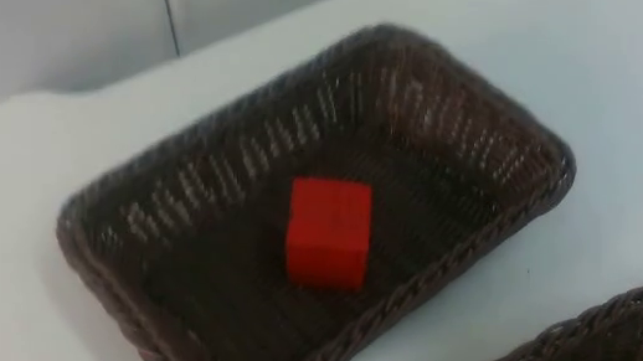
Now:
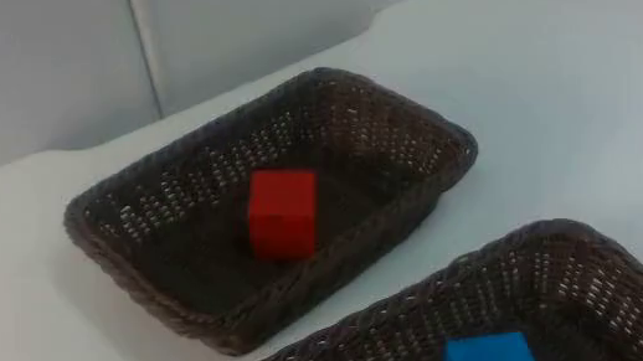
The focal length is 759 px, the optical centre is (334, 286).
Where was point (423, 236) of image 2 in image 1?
[490, 259]
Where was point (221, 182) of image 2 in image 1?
[251, 172]
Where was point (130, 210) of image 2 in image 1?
[139, 208]
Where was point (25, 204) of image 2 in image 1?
[10, 167]
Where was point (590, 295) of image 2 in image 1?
out of view
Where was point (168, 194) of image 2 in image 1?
[185, 187]
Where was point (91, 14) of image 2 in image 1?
out of view
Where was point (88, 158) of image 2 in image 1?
[87, 107]
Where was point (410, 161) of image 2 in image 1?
[483, 163]
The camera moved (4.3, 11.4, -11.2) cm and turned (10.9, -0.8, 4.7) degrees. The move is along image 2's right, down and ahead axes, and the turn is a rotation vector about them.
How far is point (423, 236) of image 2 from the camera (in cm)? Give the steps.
Same point in image 1: (490, 259)
Lens distortion: small
With the camera's turn undone = (490, 259) rotated by (-10.9, 0.8, -4.7) degrees = (506, 391)
Disparity in y = 391 - 236 = 155 px
Pixels from centre = 391 - 286 = 105 px
Depth = (focal length * move down - pixels from centre * move ahead) / disparity = (759 * 11.4 - 105 * (-11.2)) / 155 = (8652.6 - (-1176)) / 155 = 9828.6 / 155 = 63.4 cm
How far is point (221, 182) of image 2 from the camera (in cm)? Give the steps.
Same point in image 1: (251, 172)
Lens distortion: small
With the camera's turn undone = (251, 172) rotated by (-10.9, 0.8, -4.7) degrees = (259, 324)
Disparity in y = 324 - 182 = 142 px
Pixels from centre = 324 - 286 = 38 px
Depth = (focal length * move down - pixels from centre * move ahead) / disparity = (759 * 11.4 - 38 * (-11.2)) / 142 = (8652.6 - (-425.6)) / 142 = 9078.2 / 142 = 63.9 cm
